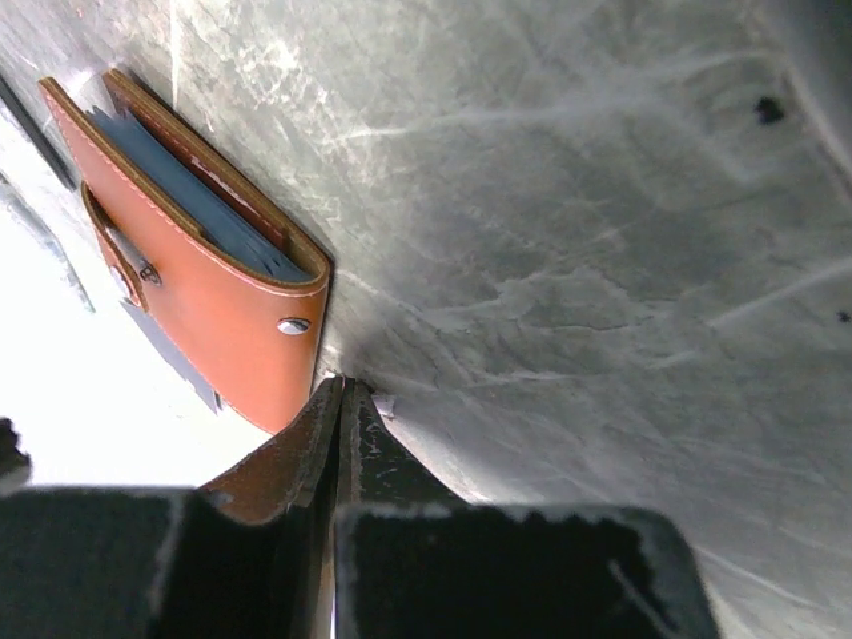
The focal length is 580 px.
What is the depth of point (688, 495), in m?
0.08
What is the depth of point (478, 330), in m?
0.09
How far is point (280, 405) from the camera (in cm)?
17.1
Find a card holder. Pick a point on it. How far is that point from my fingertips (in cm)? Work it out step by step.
Where the fingertips would meet: pixel (346, 390), depth ≈ 14.9 cm
Card holder: pixel (240, 318), depth ≈ 13.1 cm
Forward = object depth - fingertip depth = 13.1 - 14.9 = -1.8 cm
Right of the fingertips ≈ -2.3 cm
Down from the fingertips ≈ -1.8 cm
Straight-line distance = sqrt(forward^2 + right^2 + down^2) = sqrt((-1.8)^2 + (-2.3)^2 + (-1.8)^2) = 3.4 cm
